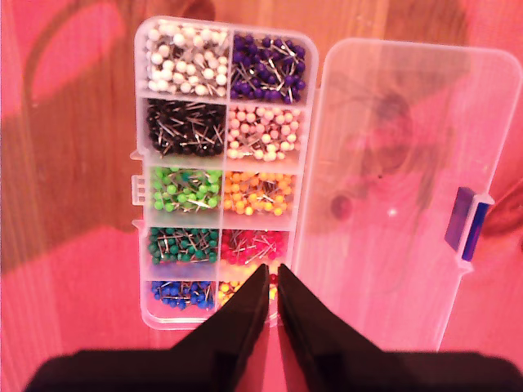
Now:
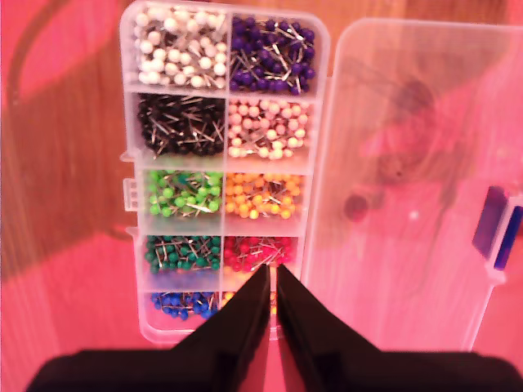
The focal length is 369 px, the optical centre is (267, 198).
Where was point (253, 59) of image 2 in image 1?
[251, 71]
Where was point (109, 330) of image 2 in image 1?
[111, 320]
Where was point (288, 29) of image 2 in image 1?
[282, 46]
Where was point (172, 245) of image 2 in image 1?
[173, 238]
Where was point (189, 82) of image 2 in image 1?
[193, 90]
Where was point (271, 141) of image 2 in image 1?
[266, 144]
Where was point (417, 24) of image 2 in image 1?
[395, 44]
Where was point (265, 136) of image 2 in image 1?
[260, 140]
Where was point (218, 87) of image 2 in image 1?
[219, 95]
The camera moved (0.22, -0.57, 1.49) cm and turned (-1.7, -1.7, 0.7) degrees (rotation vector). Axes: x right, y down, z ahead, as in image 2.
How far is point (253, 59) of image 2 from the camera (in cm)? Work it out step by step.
Match in image 1: (251, 71)
Lens distortion: small
With the camera's turn undone = (251, 71) rotated by (1.7, 1.7, -0.7) degrees = (260, 59)
Shift in x = 260 − 253 = 7 px, too small to triangulate
Estimated depth ≈ 12.5 cm
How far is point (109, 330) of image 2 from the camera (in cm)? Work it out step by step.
Match in image 1: (111, 320)
Lens distortion: small
With the camera's turn undone = (111, 320) rotated by (1.7, 1.7, -0.7) degrees = (127, 308)
Shift in y = 308 − 330 = -22 px
Pixels from centre = 308 − 198 = 110 px
Depth = (focal length × move down − pixels from centre × move ahead) ÷ shift = (369 × (-0.57) − 110 × 1.49) ÷ (-22) = (-210.33 − 163.9) ÷ (-22) = -374.23 ÷ (-22) = 17.0 cm
